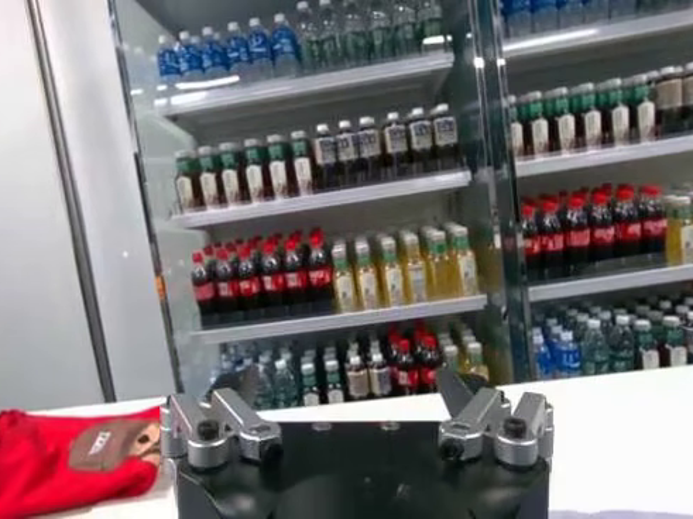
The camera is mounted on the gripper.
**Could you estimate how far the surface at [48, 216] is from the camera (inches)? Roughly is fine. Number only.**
77

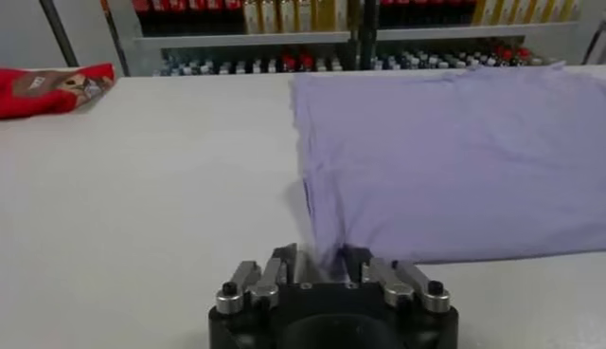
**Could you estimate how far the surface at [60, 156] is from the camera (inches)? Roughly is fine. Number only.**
14

